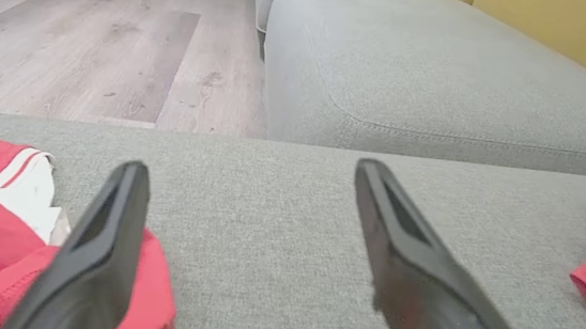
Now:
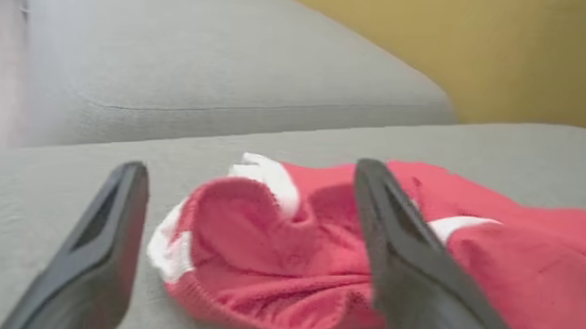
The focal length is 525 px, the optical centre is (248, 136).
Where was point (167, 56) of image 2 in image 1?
[421, 84]
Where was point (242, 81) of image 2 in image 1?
[495, 117]
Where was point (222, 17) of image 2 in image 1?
[471, 53]
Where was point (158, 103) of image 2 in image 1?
[414, 125]
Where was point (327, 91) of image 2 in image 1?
[585, 139]
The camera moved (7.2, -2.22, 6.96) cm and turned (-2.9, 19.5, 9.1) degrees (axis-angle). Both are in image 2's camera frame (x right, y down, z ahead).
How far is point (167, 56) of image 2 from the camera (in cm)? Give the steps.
Match in image 1: (421, 84)
Lens distortion: small
With the camera's turn undone = (421, 84) rotated by (2.9, -19.5, -9.1) degrees = (226, 48)
Shift in x = 226 − 167 = 59 px
Pixels from centre = 226 − 248 = -22 px
Depth = (focal length × move right − pixels from centre × move ahead) / shift = (525 × 7.2 − (-22) × 6.96) / 59 = (3780 − (-153.12)) / 59 = 3933.12 / 59 = 66.7 cm
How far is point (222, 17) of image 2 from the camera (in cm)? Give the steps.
Match in image 1: (471, 53)
Lens distortion: small
With the camera's turn undone = (471, 53) rotated by (2.9, -19.5, -9.1) degrees = (266, 14)
Shift in x = 266 − 222 = 44 px
Pixels from centre = 266 − 248 = 18 px
Depth = (focal length × move right − pixels from centre × move ahead) / shift = (525 × 7.2 − 18 × 6.96) / 44 = (3780 − 125.28) / 44 = 3654.72 / 44 = 83.1 cm
